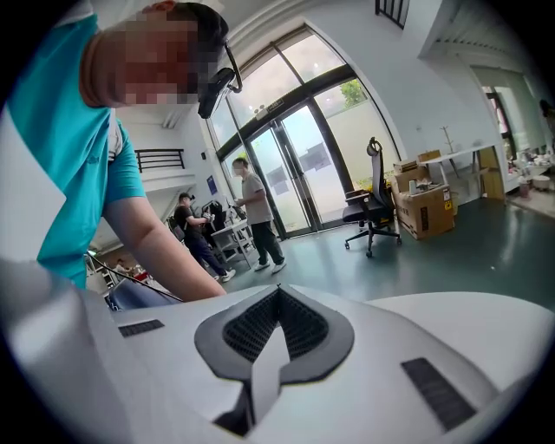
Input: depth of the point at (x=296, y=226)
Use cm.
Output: 282.7 centimeters
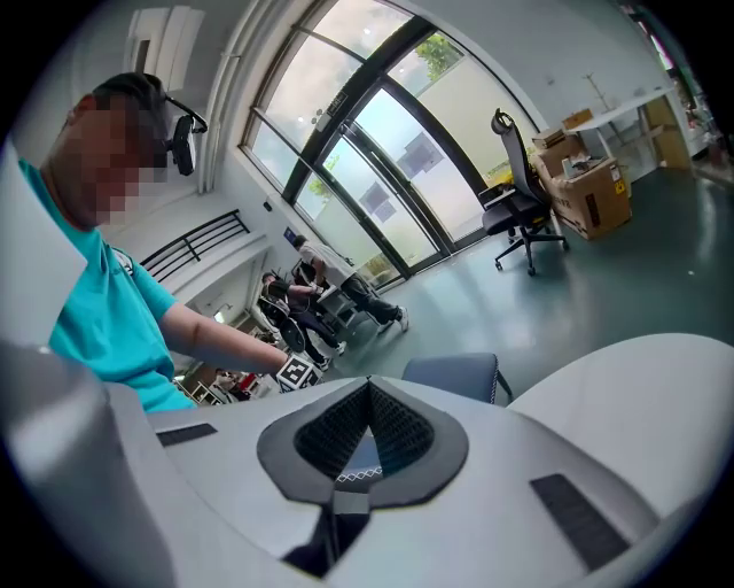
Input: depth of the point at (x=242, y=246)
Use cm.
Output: 309.6 centimeters
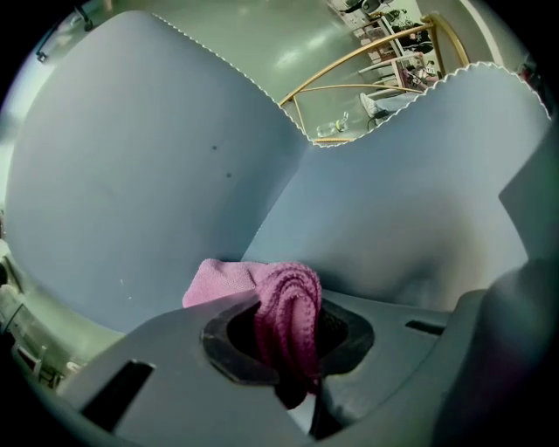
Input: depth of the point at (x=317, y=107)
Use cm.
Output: 73.2 centimeters
